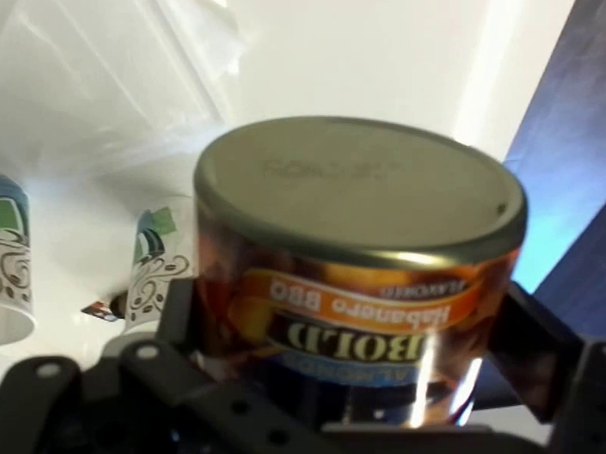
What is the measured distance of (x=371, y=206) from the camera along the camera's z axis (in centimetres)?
12.1

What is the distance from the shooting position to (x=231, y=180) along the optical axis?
0.407ft

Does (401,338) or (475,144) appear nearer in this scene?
(401,338)

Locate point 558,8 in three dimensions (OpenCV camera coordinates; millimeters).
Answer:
(150, -130, 361)

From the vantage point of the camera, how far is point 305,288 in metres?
0.111

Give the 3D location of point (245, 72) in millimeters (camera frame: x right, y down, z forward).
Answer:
(-37, -98, 355)

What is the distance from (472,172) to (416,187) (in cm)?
1.8

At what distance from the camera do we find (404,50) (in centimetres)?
36.6

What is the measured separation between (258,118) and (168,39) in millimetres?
90

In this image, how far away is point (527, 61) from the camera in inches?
15.61

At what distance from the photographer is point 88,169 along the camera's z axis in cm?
40.4

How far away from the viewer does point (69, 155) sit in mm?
388

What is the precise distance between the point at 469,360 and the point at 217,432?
0.068 m

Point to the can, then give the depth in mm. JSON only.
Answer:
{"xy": [351, 294], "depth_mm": 110}

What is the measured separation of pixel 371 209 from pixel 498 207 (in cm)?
2.8

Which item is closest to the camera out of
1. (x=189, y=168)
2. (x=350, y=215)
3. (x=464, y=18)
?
(x=350, y=215)

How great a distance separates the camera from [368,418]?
0.127m

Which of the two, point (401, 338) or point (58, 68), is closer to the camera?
point (401, 338)
